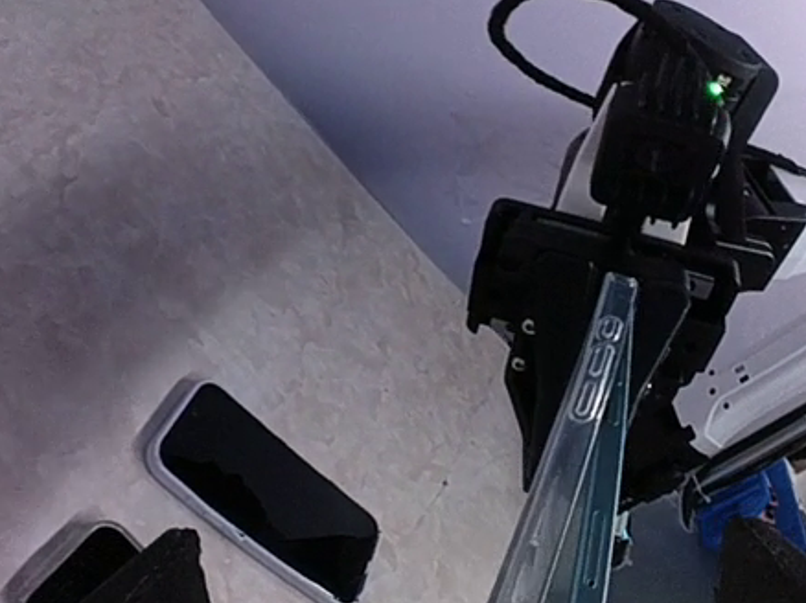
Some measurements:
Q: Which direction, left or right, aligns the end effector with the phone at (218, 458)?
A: left
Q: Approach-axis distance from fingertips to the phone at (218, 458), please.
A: roughly 182 mm
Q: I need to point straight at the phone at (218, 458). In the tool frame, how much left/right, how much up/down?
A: left: 131 mm, down: 164 mm
